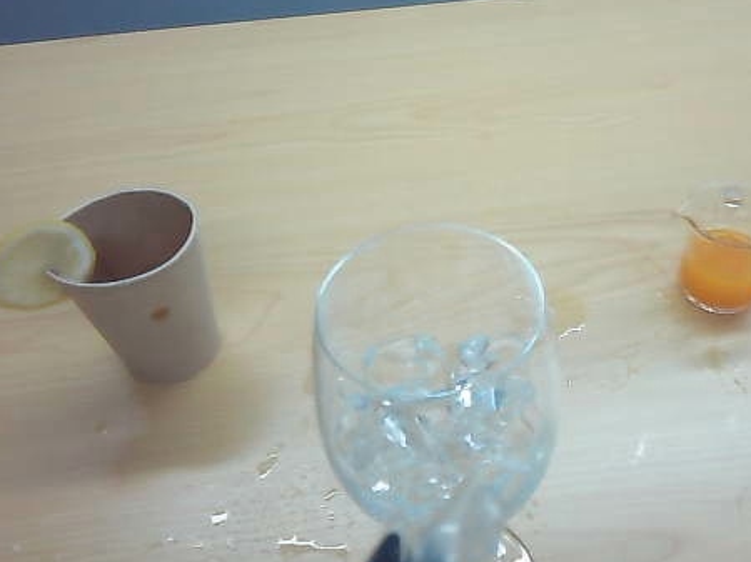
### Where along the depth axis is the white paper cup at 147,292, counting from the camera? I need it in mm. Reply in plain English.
The camera sees the white paper cup at 147,292 at a depth of 380 mm.

